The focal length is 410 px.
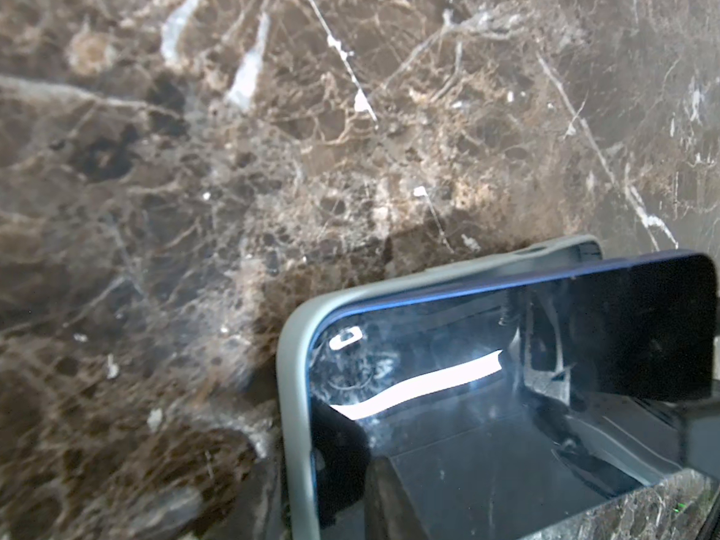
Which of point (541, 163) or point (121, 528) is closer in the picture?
point (121, 528)

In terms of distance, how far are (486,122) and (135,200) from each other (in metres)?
0.119

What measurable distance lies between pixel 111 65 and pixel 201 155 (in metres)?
0.023

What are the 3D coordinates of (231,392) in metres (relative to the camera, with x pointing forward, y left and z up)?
(0.092, 0.029, -0.026)

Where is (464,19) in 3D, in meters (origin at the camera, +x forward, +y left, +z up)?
(0.140, -0.035, 0.080)

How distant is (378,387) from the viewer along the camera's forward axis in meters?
0.101

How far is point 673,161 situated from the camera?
26.5 centimetres

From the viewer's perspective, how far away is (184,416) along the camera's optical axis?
86mm

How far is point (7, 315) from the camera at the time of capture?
0.066m

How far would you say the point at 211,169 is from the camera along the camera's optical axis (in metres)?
0.087

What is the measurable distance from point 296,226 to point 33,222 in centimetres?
5.4

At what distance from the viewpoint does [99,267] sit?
0.244 ft

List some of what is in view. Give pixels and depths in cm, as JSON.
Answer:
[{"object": "blue-edged black-screened phone", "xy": [532, 328], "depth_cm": 12.5}, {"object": "pale grey-blue phone case", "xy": [289, 391], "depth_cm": 9.0}]

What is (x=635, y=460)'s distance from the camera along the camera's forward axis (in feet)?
0.449

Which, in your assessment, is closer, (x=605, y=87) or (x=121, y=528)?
(x=121, y=528)

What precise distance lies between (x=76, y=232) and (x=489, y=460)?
0.117 meters

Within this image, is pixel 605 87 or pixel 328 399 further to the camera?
pixel 605 87

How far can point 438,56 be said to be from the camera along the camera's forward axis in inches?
5.22
